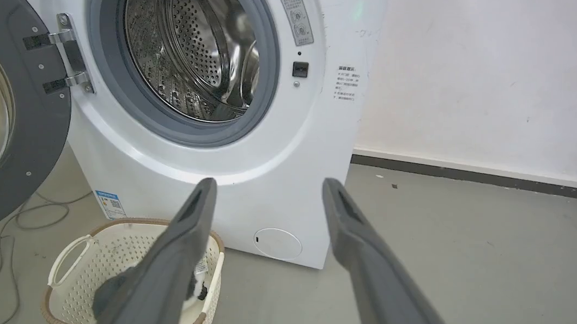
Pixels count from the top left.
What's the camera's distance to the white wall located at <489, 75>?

Looks like 80 cm.

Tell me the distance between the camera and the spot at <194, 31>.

I'd estimate 75 cm.

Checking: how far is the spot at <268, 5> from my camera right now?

That's 36 cm.

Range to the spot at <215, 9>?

It's about 72 cm away.

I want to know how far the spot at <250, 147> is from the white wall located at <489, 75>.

They're about 74 cm apart.

